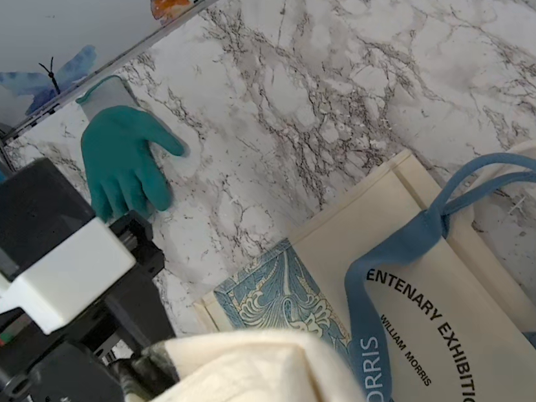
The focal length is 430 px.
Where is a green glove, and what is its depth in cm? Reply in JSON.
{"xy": [127, 181], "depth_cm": 55.6}
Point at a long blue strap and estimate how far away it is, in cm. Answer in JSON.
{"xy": [415, 238], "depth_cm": 49.3}
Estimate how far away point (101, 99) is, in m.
0.61
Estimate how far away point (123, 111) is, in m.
0.60
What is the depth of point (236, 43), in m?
0.64
